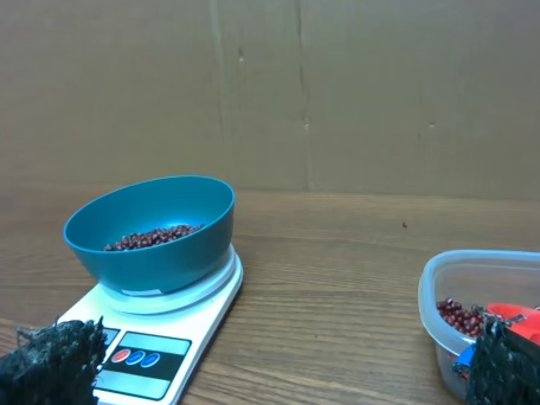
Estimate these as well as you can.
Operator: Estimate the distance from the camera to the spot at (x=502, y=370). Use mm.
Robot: 81 mm
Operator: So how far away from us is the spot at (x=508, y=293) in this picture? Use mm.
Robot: 311 mm
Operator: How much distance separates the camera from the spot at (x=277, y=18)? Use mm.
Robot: 561 mm
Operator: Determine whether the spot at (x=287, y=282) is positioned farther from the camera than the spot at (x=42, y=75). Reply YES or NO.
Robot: NO
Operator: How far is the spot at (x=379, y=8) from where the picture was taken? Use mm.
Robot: 510 mm
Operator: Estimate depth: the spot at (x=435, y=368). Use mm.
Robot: 301 mm
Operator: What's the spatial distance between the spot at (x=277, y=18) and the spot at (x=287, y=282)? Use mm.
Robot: 383 mm
